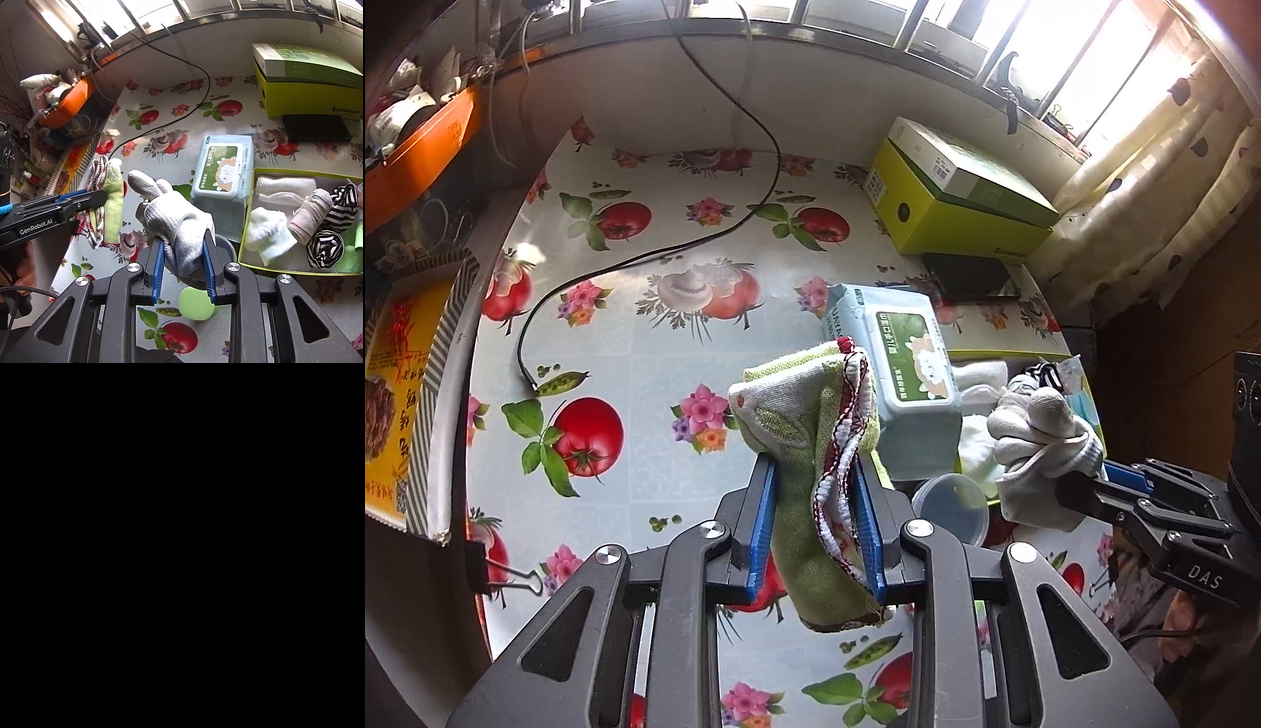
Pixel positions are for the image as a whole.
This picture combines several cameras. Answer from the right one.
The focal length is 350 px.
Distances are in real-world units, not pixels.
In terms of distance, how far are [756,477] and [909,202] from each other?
0.389 metres

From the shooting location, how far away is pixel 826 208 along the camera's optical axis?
0.420m

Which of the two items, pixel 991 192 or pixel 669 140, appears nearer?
pixel 991 192

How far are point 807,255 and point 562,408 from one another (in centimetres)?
29.8

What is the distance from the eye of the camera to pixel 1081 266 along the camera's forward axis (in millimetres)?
472

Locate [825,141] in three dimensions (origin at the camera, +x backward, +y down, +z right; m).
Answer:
(-0.424, -0.346, 0.021)

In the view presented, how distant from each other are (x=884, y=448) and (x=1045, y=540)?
0.260 meters

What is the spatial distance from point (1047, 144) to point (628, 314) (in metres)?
0.716

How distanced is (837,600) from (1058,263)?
2.051 ft

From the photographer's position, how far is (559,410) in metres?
0.238

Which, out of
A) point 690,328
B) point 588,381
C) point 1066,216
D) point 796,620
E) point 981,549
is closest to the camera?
point 981,549

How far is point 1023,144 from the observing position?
1.368ft

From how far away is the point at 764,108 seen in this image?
0.357 m

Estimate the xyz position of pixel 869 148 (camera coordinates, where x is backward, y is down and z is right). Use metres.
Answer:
(-0.442, -0.350, 0.092)

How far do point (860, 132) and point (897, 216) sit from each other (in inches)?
6.23

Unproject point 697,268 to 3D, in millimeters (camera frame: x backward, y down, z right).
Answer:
(-329, -110, -117)

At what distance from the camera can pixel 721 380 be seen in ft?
0.946

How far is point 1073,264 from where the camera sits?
0.469 metres

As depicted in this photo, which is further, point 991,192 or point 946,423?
point 991,192

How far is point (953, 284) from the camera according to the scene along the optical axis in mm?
406

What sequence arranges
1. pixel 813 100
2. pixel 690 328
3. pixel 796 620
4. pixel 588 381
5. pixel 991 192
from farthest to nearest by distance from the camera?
1. pixel 813 100
2. pixel 991 192
3. pixel 690 328
4. pixel 588 381
5. pixel 796 620

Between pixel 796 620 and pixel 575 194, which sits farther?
pixel 575 194

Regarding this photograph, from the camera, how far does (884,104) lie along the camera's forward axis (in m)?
0.367
